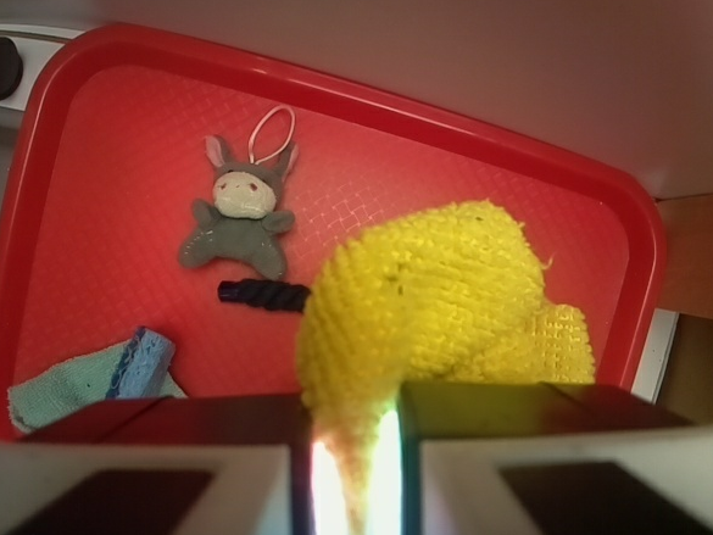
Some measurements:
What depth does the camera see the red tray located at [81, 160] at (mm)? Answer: 232 millimetres.
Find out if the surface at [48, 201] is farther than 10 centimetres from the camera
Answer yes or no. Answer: Yes.
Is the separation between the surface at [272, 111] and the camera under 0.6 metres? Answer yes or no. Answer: Yes.
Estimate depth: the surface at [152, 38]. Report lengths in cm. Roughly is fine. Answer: 23 centimetres.
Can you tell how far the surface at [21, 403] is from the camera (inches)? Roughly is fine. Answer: 8 inches.
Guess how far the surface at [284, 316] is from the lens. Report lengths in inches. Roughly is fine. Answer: 10 inches.
